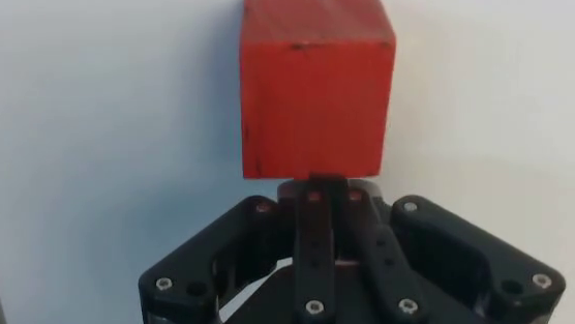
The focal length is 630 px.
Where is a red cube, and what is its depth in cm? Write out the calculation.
Position in the image: (315, 86)
Edges: (240, 87), (390, 87)
Size in the image = 390 − 240 = 150 px
Actual size ≈ 4.2 cm
Depth = focal length × actual size ÷ size in the image = 630 × 4.2 ÷ 150 = 17.6 cm
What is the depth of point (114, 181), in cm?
29.3
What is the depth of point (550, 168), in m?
0.282
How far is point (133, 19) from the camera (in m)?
0.245
